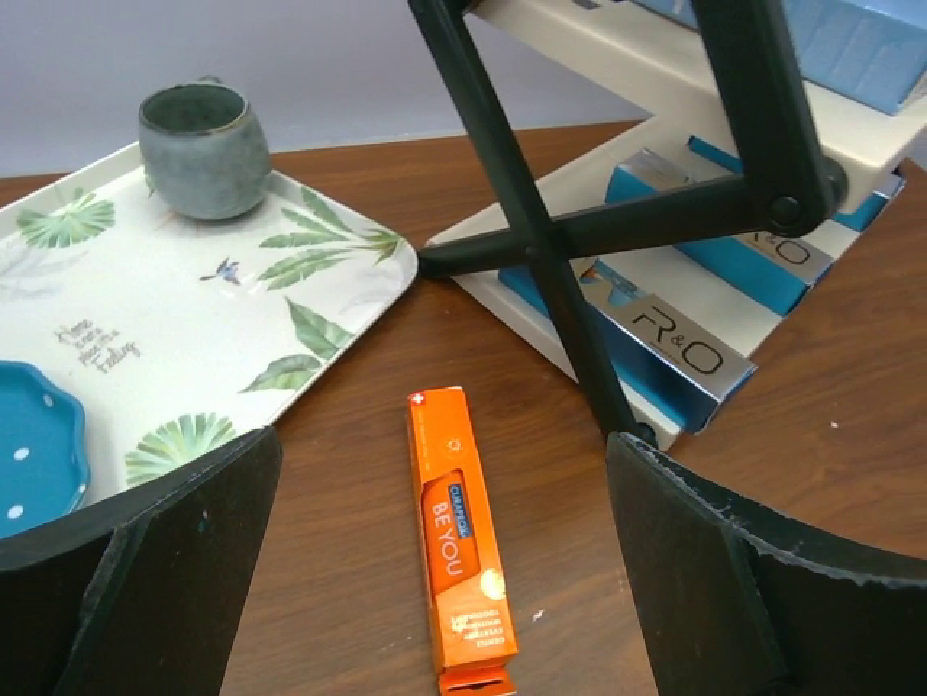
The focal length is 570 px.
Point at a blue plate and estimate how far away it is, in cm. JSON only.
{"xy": [44, 457], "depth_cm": 32.5}
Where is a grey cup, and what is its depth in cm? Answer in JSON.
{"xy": [200, 137], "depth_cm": 41.1}
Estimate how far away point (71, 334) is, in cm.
39.3
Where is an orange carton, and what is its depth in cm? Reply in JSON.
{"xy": [474, 644], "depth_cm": 28.0}
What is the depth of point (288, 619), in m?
0.30
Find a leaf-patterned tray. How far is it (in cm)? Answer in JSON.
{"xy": [189, 329], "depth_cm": 40.7}
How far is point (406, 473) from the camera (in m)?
0.36
